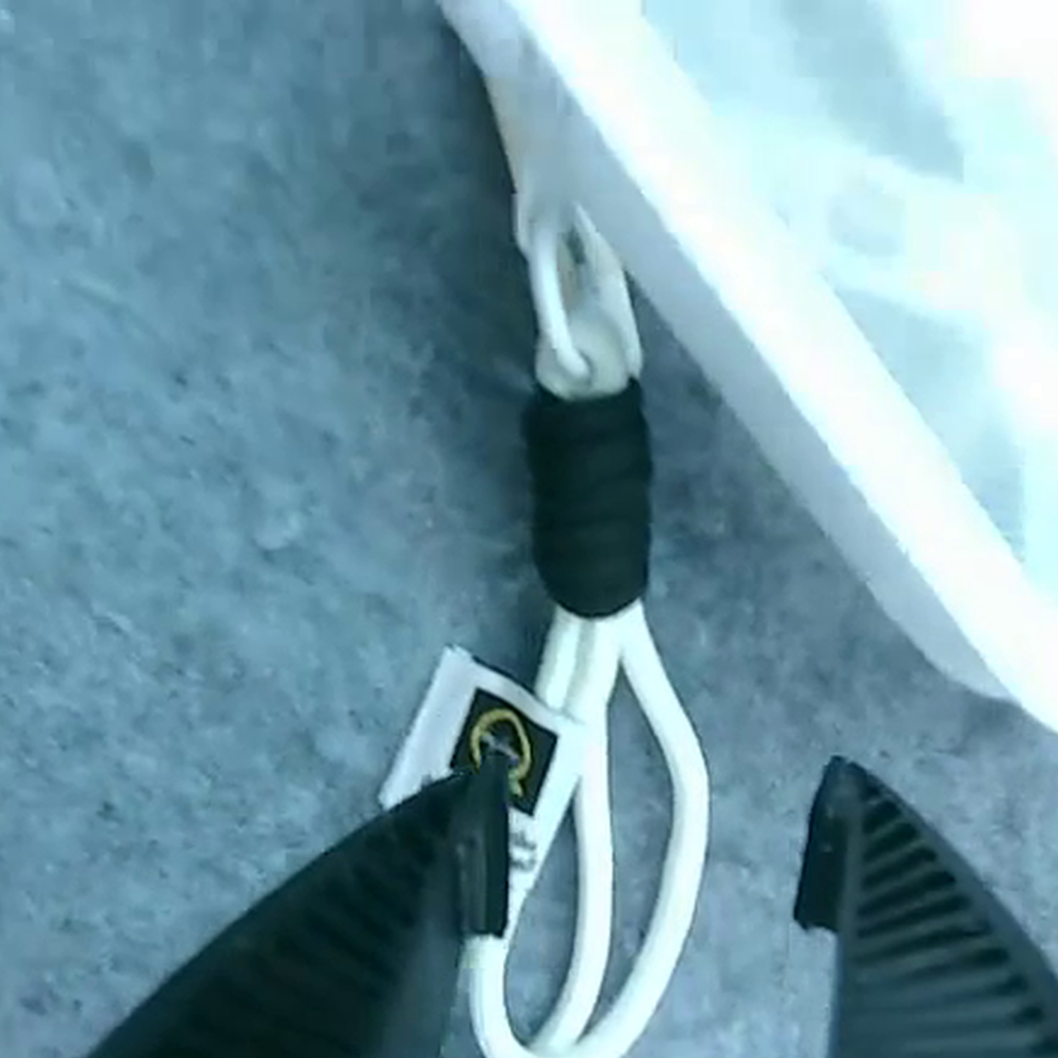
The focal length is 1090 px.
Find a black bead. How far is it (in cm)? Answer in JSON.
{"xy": [587, 497], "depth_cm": 15.2}
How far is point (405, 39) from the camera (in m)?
0.15
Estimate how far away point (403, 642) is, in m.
0.17
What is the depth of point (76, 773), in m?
0.17
